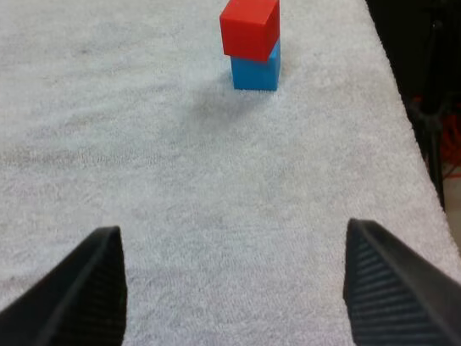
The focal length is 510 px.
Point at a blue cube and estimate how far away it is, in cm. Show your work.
Position in the image: (252, 75)
Edges: (231, 64), (280, 64)
Size in the image = 280 - 231 = 49 px
Physical size ≈ 4.2 cm
Depth = focal length × physical size / size in the image = 510 × 4.2 / 49 = 43.7 cm
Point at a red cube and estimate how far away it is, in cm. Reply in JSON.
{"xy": [251, 15], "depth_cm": 41.9}
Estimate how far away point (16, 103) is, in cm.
50.0
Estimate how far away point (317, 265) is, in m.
0.351
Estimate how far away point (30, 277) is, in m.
0.371
